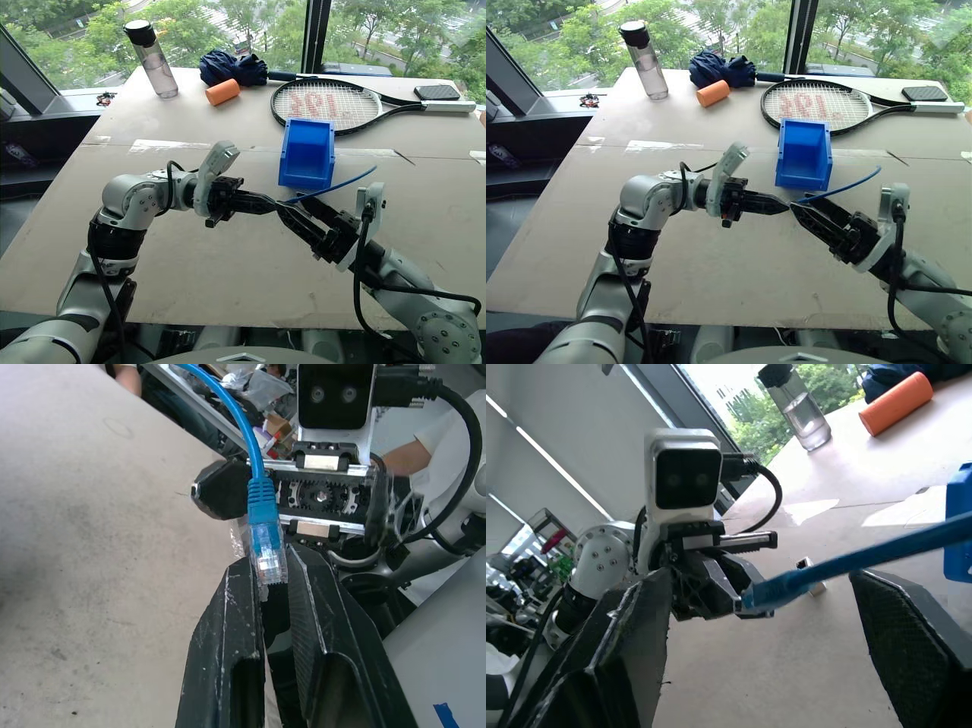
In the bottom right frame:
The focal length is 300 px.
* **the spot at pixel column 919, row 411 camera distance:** 469 mm
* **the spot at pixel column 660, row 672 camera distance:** 85 mm
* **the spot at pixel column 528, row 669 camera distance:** 293 mm
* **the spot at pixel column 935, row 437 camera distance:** 383 mm
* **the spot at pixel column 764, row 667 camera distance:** 283 mm
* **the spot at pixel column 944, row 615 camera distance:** 65 mm
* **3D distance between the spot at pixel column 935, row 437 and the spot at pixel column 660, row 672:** 453 mm
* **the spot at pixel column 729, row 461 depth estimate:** 206 mm
